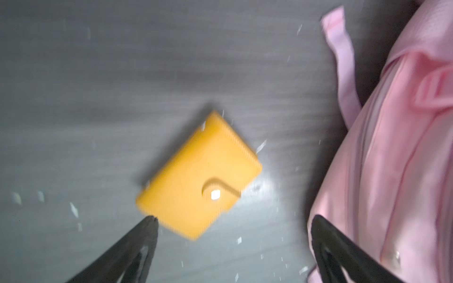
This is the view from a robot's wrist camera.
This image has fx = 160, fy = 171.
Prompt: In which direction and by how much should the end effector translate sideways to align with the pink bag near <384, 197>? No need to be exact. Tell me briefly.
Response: Close to 150 millimeters to the right.

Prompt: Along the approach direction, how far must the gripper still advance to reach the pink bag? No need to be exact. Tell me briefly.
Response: Around 49 millimeters to go.

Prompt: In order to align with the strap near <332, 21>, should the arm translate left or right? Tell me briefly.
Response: Going by the photo, right.

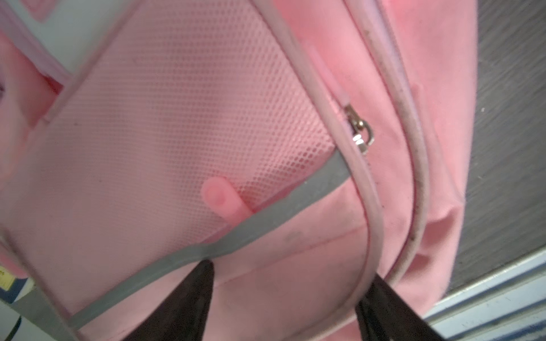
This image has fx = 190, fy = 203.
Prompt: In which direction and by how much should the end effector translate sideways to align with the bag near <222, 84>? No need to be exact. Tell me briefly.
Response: Close to 20 millimeters to the left.

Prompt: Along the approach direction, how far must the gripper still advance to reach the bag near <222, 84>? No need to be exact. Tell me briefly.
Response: Around 15 millimeters to go.

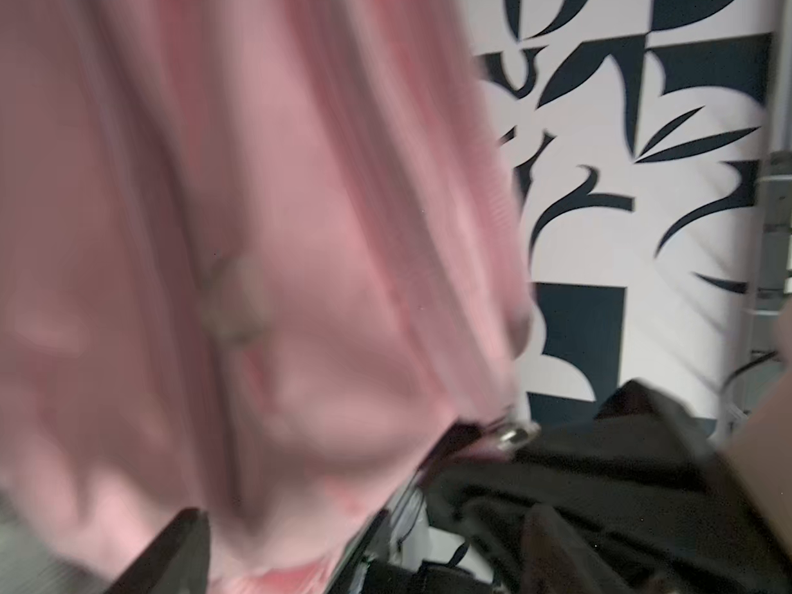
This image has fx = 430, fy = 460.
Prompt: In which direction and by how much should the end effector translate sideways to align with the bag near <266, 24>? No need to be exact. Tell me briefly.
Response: Close to 16 millimeters to the left.

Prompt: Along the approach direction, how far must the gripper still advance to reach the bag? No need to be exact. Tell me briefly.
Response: Around 31 millimeters to go.

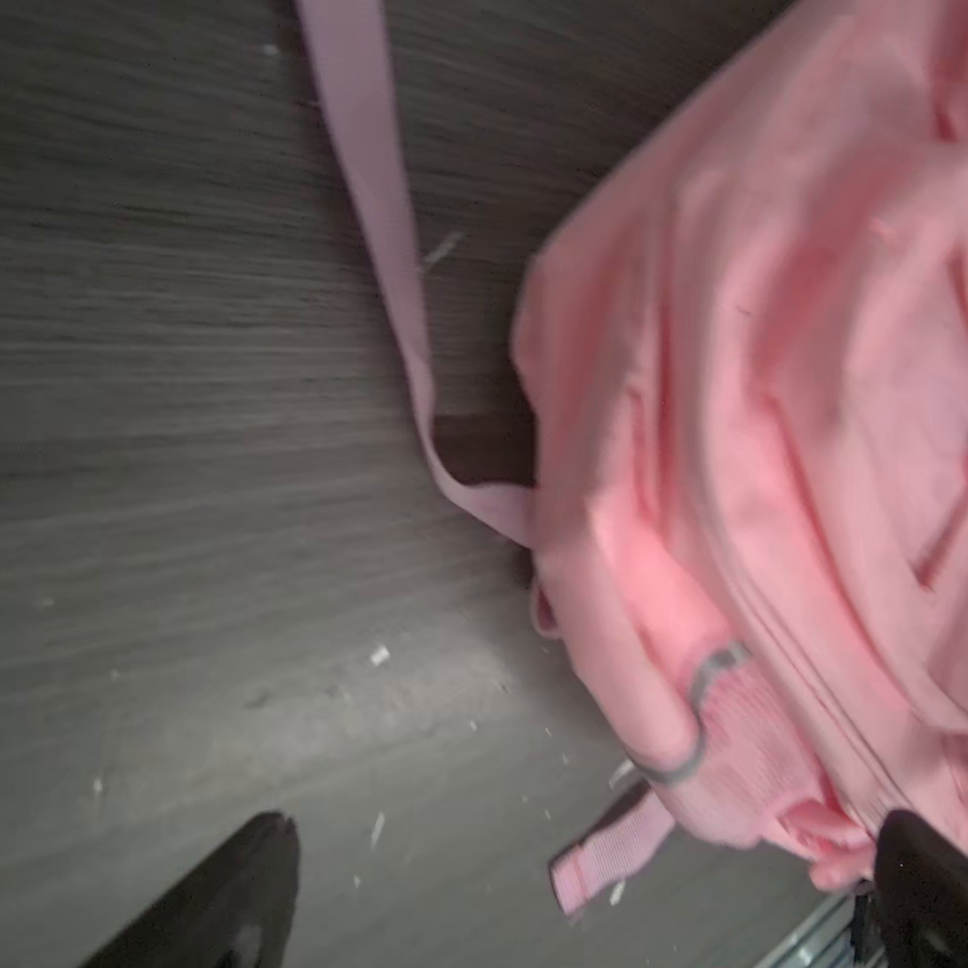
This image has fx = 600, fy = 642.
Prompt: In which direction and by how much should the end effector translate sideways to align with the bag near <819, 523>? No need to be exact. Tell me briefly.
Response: Close to 69 millimeters to the right.

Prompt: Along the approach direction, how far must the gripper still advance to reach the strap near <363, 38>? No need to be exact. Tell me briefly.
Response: Around 130 millimeters to go.

